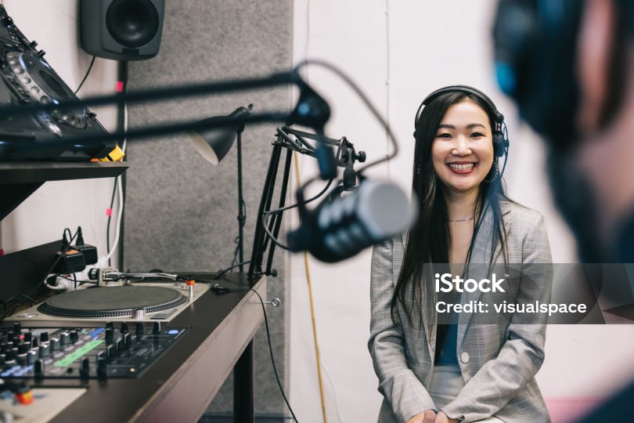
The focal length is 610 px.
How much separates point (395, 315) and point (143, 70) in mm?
1123

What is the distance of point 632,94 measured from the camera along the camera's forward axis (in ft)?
0.94

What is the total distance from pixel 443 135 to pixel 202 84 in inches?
46.2

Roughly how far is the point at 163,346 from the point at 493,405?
2.29ft

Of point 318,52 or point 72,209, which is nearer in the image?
point 72,209

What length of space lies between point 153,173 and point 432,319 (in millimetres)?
1021

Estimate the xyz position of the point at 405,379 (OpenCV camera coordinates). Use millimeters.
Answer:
(189, 360, 1301)

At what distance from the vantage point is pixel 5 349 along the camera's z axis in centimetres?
82

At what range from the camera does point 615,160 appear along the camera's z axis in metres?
0.30

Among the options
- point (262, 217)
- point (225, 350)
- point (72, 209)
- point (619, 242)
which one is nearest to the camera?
point (619, 242)

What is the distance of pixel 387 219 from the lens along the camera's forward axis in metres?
0.49

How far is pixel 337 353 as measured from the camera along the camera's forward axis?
81.9 inches

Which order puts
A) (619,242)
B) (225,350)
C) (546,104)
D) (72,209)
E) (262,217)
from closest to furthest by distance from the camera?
(619,242) → (546,104) → (225,350) → (262,217) → (72,209)

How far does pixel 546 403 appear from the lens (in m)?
2.14

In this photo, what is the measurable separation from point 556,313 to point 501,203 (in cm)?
83

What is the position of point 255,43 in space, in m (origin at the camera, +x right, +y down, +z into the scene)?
(-0.19, -0.52, 1.89)

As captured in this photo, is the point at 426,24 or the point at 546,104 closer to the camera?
the point at 546,104

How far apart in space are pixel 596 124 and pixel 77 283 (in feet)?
4.28

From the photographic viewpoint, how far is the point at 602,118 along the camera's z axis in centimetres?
31

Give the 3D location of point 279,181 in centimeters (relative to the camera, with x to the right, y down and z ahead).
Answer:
(-12, -9, 190)

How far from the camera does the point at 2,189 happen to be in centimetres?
116

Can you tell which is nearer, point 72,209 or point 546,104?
point 546,104

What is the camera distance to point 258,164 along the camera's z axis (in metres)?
1.91
